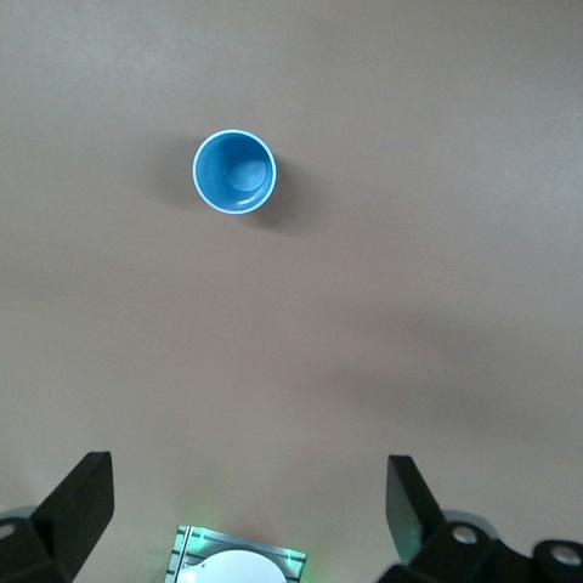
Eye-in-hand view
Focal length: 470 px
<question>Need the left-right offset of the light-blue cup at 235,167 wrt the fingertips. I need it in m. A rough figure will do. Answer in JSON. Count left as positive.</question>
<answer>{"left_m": 0.04}</answer>
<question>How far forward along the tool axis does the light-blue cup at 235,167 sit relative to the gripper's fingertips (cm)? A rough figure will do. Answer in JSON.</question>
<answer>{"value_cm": 40}</answer>
